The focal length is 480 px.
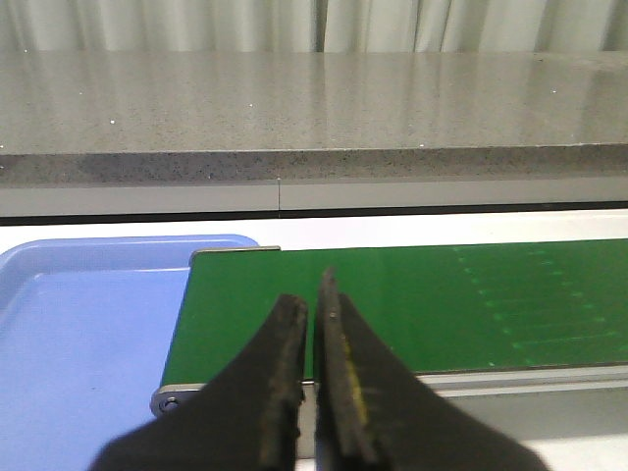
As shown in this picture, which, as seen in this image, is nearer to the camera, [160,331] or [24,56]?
[160,331]

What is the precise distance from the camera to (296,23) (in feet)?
3.470

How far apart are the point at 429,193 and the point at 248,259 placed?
11.37 inches

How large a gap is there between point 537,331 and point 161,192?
439 millimetres

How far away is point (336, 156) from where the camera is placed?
0.581 m

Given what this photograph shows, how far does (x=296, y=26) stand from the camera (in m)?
1.061

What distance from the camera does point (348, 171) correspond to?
1.944ft

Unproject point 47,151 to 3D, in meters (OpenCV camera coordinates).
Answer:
(-0.308, -0.071, 0.559)

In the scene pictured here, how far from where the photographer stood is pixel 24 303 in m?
0.464

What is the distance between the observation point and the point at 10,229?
1.935 feet

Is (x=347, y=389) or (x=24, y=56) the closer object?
(x=347, y=389)

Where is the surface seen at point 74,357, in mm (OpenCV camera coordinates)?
(-200, 120, 404)

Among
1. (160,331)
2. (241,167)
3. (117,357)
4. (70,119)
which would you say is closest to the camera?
(117,357)

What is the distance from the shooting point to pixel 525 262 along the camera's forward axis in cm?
41.8

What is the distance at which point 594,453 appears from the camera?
0.336 meters

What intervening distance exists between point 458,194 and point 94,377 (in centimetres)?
45.4

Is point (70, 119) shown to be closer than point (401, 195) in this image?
No

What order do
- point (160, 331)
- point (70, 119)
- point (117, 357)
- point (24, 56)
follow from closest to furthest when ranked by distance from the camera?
point (117, 357)
point (160, 331)
point (70, 119)
point (24, 56)

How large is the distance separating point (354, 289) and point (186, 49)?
90.2cm

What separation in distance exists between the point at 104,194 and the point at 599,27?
110.5cm

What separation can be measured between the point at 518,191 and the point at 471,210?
0.062 m

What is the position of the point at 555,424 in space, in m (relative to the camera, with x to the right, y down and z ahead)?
(0.176, 0.154, 0.354)

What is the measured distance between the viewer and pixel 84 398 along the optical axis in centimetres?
36.8
